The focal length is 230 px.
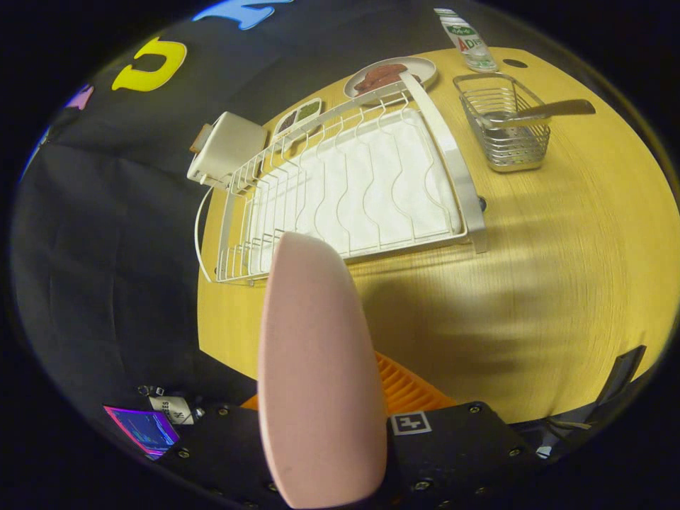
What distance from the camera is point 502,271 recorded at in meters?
0.184

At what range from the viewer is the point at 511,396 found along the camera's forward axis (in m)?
0.136

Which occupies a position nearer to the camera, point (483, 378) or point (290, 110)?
point (483, 378)

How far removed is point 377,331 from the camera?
25.2 cm

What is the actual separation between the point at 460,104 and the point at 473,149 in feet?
0.391

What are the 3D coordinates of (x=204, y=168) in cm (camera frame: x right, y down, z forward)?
(-30.1, -22.0, 41.8)

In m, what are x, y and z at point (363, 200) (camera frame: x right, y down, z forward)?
(0.031, -0.083, 0.300)

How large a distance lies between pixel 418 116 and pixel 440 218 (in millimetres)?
198

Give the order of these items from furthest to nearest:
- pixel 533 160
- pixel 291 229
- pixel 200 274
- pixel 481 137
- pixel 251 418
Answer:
pixel 200 274, pixel 291 229, pixel 481 137, pixel 533 160, pixel 251 418

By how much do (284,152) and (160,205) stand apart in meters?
0.721

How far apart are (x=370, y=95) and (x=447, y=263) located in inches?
10.83

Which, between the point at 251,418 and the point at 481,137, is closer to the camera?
the point at 251,418

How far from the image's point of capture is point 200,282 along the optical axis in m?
0.651

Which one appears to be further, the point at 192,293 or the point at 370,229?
the point at 192,293

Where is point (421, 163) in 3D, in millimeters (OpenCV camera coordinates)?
(103, -136, 263)

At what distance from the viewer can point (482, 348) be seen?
17.6 cm

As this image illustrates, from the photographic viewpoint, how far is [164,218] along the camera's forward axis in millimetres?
798

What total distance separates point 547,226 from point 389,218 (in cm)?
18.5

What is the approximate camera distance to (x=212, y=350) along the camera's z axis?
0.535m

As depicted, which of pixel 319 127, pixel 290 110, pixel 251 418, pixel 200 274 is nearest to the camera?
pixel 251 418

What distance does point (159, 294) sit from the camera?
757 mm

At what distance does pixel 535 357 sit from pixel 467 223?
165mm

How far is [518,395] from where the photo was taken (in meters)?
0.131
